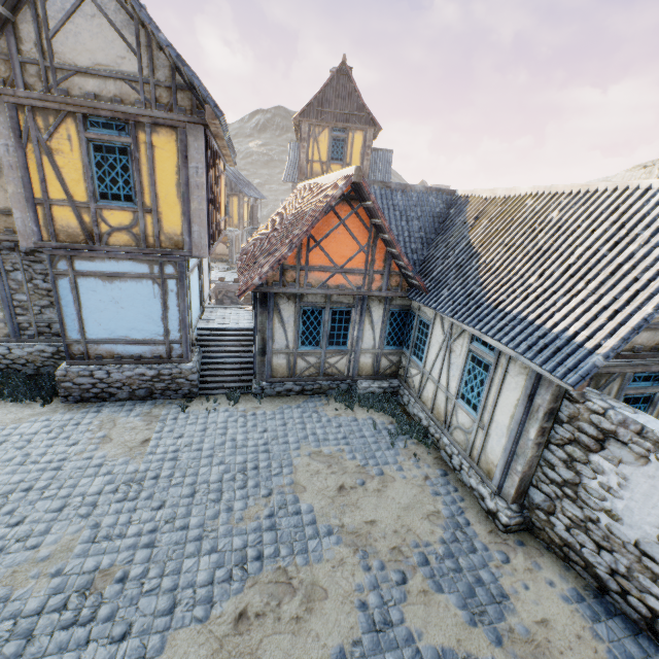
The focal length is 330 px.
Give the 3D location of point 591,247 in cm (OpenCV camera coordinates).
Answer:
(473, -148, 595)

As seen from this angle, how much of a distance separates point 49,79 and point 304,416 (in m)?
9.33

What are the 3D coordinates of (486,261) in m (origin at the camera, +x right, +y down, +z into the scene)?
(3.77, -1.64, 7.91)

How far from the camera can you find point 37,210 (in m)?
7.42

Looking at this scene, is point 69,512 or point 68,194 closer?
point 69,512

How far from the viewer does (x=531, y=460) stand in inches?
240

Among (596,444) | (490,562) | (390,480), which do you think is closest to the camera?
(596,444)

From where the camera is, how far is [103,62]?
6777mm

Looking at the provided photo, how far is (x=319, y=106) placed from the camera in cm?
1831

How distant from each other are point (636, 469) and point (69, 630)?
813 centimetres

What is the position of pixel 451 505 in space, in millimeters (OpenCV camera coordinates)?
(2513, 3615, 6785)

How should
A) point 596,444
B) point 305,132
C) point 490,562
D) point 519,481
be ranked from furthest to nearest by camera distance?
point 305,132 → point 519,481 → point 490,562 → point 596,444

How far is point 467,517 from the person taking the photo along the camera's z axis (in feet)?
21.5

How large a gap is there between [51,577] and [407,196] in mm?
11923

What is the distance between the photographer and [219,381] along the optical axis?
32.8 feet

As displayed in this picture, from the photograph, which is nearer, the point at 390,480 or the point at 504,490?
the point at 504,490

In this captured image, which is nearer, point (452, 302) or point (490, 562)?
point (490, 562)

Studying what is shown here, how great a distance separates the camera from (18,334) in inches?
374

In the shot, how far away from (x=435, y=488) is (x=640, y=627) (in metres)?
3.41

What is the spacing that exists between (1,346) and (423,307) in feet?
39.7

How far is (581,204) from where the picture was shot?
6.73 m

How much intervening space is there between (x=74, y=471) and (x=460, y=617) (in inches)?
295

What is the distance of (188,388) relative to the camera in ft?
30.7
